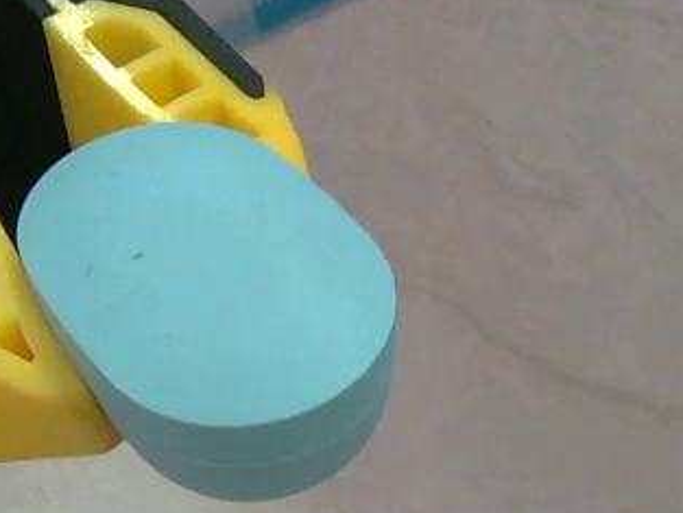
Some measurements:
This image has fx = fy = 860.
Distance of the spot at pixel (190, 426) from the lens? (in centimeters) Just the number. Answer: 9.5
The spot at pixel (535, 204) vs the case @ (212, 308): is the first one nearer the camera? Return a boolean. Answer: False
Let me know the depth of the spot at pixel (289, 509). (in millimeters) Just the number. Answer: 450
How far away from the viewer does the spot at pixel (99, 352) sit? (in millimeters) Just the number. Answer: 101
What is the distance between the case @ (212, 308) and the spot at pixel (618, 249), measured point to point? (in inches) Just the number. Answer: 18.8
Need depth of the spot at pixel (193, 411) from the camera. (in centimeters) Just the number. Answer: 9.6
